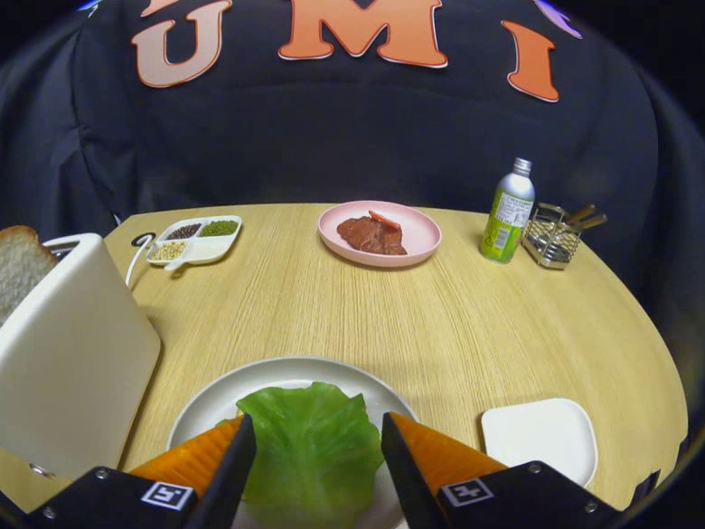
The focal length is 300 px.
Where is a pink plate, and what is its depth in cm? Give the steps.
Location: (421, 230)
Edges: (318, 229), (441, 238)
Size in the image = √((441 - 318)² + (238 - 229)²) = 123 px
Physical size ≈ 21.1 cm
Distance = focal length × physical size / size in the image = 300 × 21.1 / 123 = 51.5 cm
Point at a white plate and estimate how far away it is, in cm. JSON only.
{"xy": [280, 372], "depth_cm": 26.0}
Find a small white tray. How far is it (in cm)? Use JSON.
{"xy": [208, 248], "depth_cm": 45.4}
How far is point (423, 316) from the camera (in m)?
0.345
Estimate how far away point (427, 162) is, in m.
0.586
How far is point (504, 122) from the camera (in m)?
0.459
